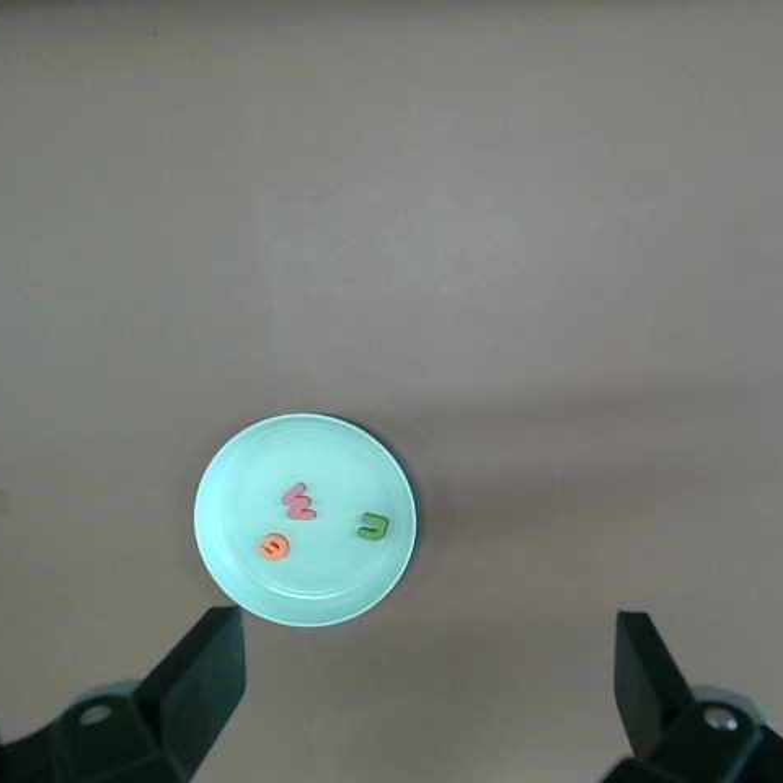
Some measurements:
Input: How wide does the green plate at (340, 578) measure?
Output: Roughly 19.8 cm.
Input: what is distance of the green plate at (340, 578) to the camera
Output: Roughly 59.1 cm.
